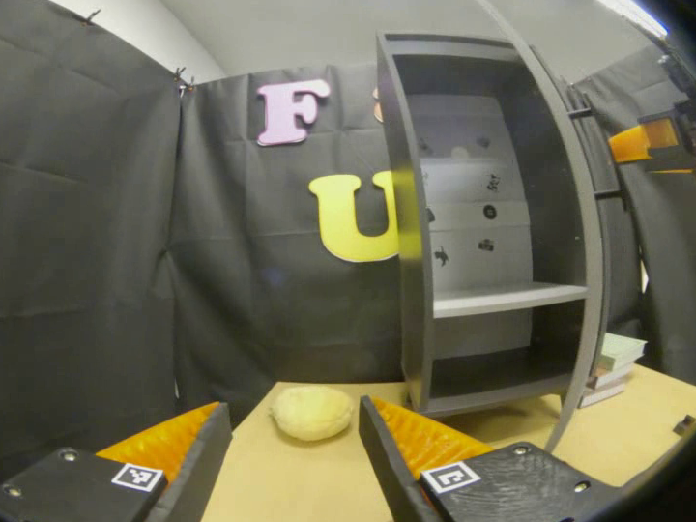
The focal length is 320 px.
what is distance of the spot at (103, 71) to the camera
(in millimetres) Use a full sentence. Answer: The depth of the spot at (103, 71) is 598 mm.
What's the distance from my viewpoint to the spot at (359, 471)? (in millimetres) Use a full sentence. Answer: The estimated depth of the spot at (359, 471) from the camera is 468 mm.
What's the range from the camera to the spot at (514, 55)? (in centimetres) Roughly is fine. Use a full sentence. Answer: The spot at (514, 55) is at a depth of 53 cm.
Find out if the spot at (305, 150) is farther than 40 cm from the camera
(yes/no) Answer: yes
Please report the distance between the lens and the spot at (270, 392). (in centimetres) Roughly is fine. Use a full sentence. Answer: The distance from the camera to the spot at (270, 392) is 88 cm.
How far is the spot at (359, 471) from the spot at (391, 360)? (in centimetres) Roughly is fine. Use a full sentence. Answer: The 3D distance between the spot at (359, 471) and the spot at (391, 360) comes to 49 cm.
